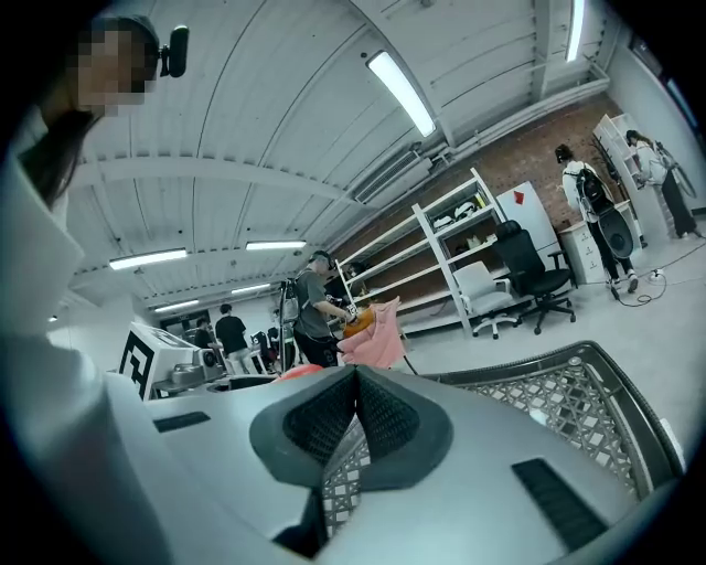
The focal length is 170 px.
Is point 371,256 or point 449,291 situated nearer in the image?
point 449,291

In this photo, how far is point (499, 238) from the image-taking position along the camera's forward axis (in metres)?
1.579

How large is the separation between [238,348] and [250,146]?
3292 mm

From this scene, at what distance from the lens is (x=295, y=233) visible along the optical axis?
3.485 m

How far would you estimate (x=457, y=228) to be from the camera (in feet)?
7.274

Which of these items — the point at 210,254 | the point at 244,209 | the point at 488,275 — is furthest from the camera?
the point at 210,254

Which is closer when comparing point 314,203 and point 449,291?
point 449,291

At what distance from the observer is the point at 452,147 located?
6.641ft

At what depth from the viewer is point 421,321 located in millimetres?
2973

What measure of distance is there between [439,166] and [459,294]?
2.236 m

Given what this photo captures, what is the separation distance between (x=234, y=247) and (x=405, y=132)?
3.691 m

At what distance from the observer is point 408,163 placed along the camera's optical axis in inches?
86.85

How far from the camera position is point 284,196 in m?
2.334

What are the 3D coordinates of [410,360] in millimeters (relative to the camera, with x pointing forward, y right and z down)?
(2071, 742, 1044)

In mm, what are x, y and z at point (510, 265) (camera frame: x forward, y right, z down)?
(1464, 1727, -198)

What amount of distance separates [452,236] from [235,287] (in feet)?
18.456

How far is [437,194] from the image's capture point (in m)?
2.662
